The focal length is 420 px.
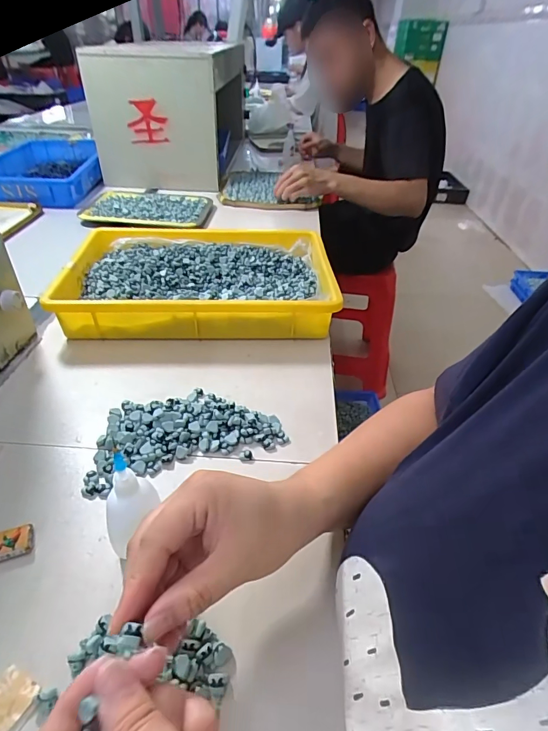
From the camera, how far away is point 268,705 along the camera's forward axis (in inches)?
9.94

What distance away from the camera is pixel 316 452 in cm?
41.3

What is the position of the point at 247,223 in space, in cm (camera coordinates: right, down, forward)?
(-6.5, -34.5, 101.3)

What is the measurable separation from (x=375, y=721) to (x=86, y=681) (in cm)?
13.1

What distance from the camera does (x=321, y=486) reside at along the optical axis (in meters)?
0.280

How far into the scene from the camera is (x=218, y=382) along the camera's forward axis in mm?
483

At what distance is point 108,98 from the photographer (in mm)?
963

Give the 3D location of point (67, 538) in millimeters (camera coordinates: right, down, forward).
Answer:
(-165, 138, 332)

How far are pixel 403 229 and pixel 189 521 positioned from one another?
121.4 centimetres

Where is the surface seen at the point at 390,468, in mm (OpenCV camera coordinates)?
(84, 74, 301)

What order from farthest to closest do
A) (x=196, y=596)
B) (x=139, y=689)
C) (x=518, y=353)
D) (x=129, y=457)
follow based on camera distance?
(x=129, y=457) > (x=518, y=353) > (x=196, y=596) > (x=139, y=689)

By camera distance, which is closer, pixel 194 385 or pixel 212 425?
pixel 212 425

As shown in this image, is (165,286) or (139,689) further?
(165,286)

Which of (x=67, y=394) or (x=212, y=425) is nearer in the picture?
(x=212, y=425)

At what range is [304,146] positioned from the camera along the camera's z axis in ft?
4.488

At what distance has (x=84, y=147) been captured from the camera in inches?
48.09

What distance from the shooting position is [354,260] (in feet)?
4.294

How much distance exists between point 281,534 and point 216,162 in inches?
42.42

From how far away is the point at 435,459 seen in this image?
9.65 inches

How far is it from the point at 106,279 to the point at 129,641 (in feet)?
1.665

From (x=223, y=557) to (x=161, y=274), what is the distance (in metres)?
0.487

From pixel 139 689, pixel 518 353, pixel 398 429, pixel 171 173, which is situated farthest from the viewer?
pixel 171 173

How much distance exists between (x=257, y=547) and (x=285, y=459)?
0.169 meters
